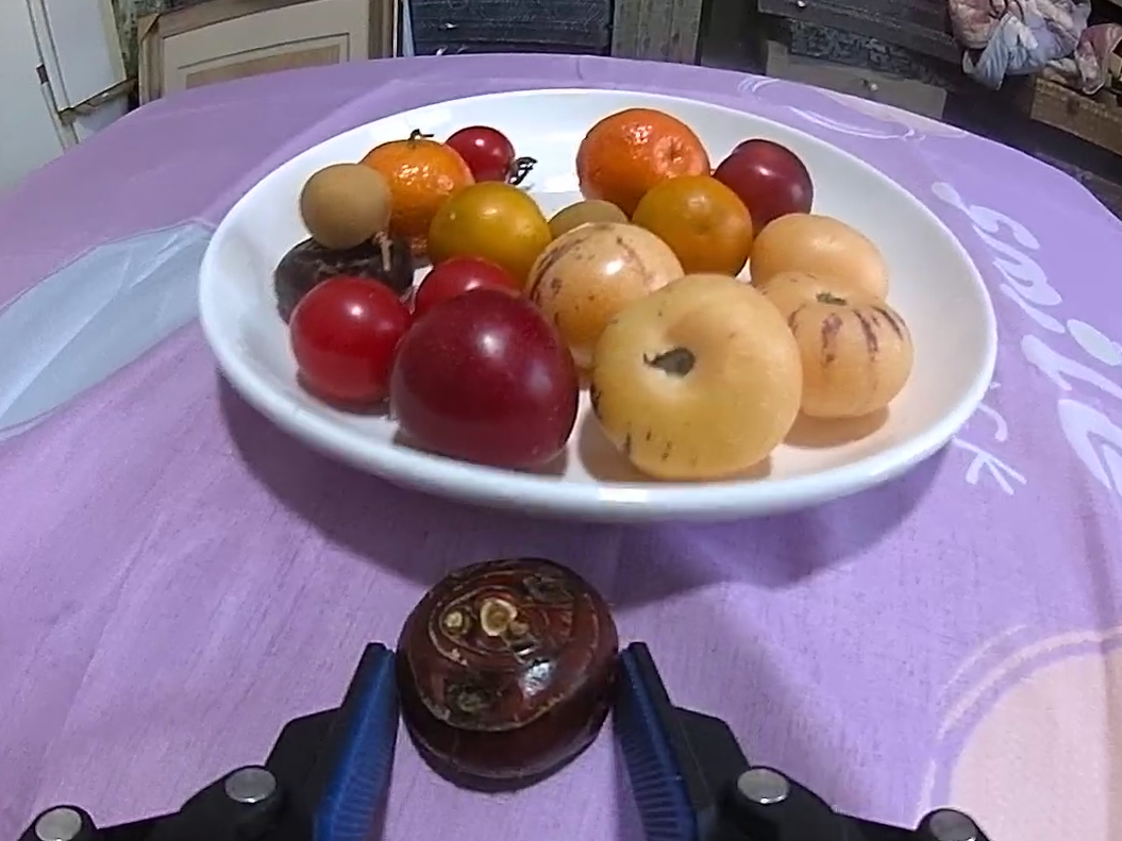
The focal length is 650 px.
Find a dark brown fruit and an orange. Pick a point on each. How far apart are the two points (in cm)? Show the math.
Dark brown fruit: pixel (511, 653), depth ≈ 10.8 cm
Orange: pixel (634, 149), depth ≈ 19.0 cm
Offset in the image plane ≈ 14.8 cm
Depth offset = 19.0 − 10.8 = 8.2 cm
Distance = √(offset in the image plane² + depth offset²) = √(14.8² + 8.2²) = 16.9 cm
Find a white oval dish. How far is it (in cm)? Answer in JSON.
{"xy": [936, 283], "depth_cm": 17.3}
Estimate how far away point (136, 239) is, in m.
0.282
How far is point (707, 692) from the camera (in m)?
0.122
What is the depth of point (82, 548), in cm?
15.4
